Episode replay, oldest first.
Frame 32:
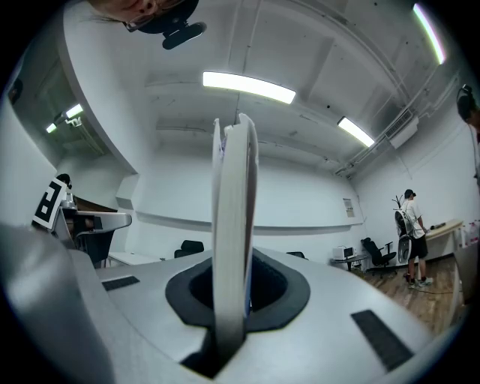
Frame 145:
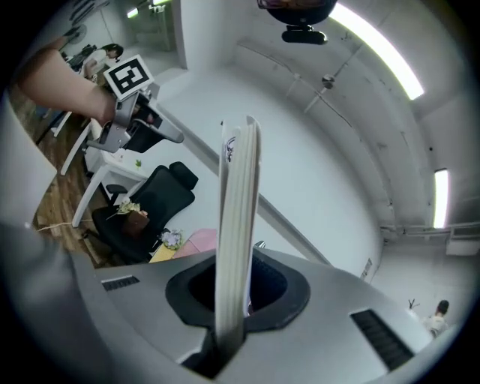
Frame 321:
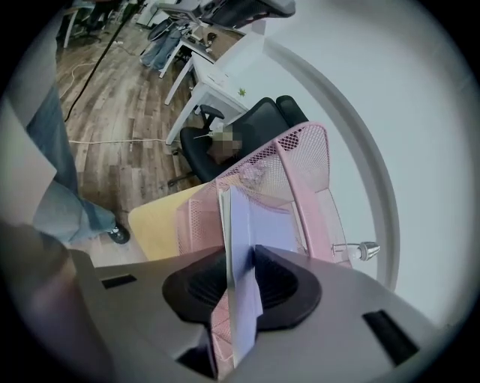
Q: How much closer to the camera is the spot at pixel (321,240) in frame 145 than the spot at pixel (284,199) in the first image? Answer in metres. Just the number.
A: 1.0
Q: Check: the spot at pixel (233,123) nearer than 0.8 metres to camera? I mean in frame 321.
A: No.
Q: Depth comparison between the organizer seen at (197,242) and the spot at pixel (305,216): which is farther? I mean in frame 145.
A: spot at pixel (305,216)
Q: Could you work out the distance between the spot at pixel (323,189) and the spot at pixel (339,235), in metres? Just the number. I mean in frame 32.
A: 1.3
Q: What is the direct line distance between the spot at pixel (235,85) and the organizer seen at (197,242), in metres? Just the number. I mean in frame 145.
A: 2.2
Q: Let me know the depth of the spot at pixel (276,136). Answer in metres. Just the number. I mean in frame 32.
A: 2.4
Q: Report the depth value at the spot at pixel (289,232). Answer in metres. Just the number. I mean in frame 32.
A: 2.1
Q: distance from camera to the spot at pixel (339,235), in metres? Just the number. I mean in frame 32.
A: 2.3
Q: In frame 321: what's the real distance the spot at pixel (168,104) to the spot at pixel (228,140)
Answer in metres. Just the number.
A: 1.3
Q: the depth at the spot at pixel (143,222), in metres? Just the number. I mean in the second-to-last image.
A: 0.7
